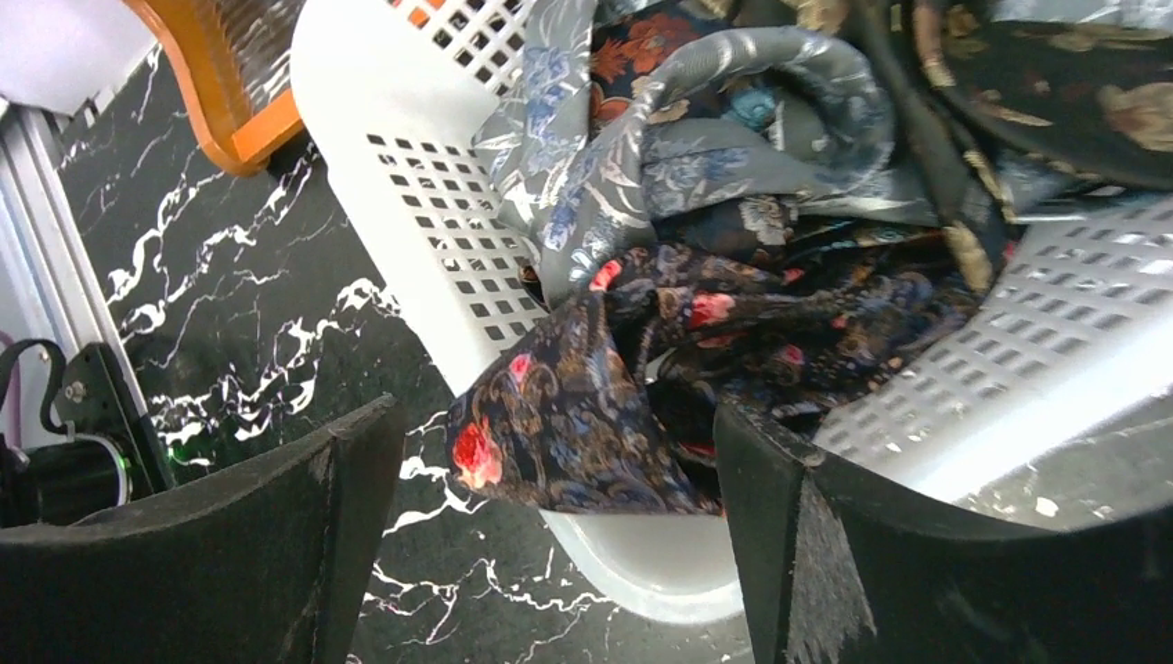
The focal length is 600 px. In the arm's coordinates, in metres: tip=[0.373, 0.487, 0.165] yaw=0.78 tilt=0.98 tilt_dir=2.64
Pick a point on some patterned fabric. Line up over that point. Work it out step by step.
Patterned fabric: pixel (771, 162)
Spot straight below the gripper: (559, 408)
Error right in the picture ≈ 0.047 m
Error up in the picture ≈ 0.076 m
Picture right, in the arm's axes = (cos(yaw), sin(yaw)) = (cos(0.78), sin(0.78)) = (0.711, 0.703)
Picture up, in the arm's axes = (-sin(yaw), cos(yaw)) = (-0.703, 0.711)
Move = error right × picture right + error up × picture up = 0.047 × (0.711, 0.703) + 0.076 × (-0.703, 0.711) = (-0.020, 0.087) m
Goal = tip + move = (0.373, 0.487) + (-0.020, 0.087) = (0.353, 0.574) m
Distance to move = √((-0.020)² + 0.087²) = 0.089 m
Already lined up (within 0.02 m)? 0.089 ≥ 0.02, so no
